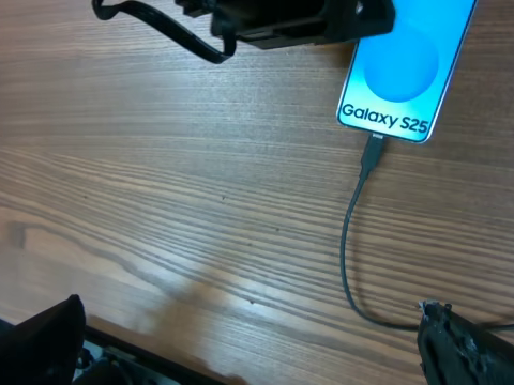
Q1. Is the phone located on the left relative to the gripper in this image?
A1. No.

Q2. Along the gripper's forward direction, how far do the fingertips have left to the phone, in cm?
A2. 20

